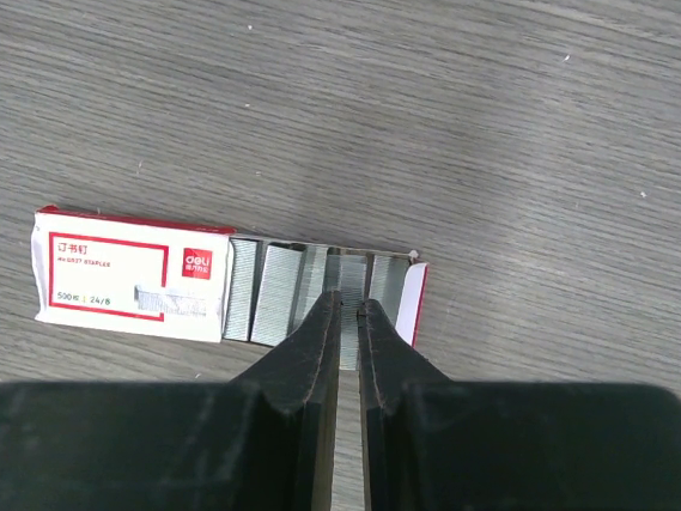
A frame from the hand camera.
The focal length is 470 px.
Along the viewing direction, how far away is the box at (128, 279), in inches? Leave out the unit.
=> 6
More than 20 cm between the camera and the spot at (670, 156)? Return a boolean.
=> false
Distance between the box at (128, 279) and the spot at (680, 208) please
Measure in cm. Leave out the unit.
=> 19
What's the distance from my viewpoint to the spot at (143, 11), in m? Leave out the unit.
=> 0.16
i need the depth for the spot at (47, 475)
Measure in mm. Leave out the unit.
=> 31
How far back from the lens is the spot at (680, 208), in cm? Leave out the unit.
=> 16
